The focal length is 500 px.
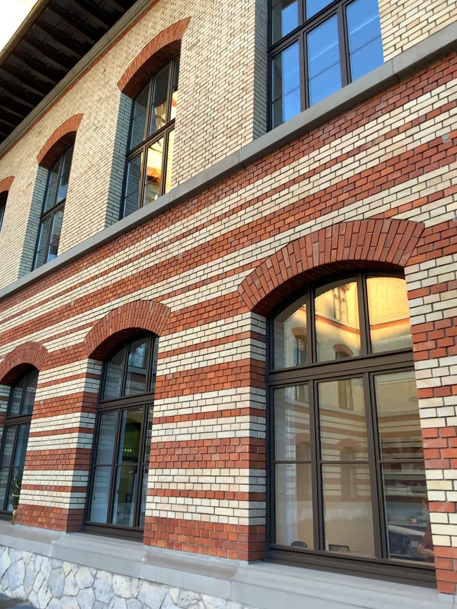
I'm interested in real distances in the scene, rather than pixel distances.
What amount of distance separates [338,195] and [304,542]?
3.15 m

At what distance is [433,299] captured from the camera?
3812 mm

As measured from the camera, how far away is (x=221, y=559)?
4535 millimetres

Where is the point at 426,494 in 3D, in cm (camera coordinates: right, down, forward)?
(138, 137, 352)

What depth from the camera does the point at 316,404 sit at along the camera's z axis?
473cm

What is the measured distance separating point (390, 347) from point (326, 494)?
4.66ft

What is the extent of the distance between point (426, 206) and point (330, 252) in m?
0.95

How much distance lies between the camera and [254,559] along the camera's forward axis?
4434 millimetres

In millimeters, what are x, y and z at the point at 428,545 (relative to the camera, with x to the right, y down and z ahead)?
(1378, 1693, 3461)

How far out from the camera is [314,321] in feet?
16.1

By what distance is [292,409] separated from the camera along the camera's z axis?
486 cm

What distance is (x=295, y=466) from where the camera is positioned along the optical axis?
467 centimetres

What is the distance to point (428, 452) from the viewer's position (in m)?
3.56

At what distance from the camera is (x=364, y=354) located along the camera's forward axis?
4.41 meters

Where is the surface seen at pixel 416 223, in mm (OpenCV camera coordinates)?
(1546, -609, 4129)
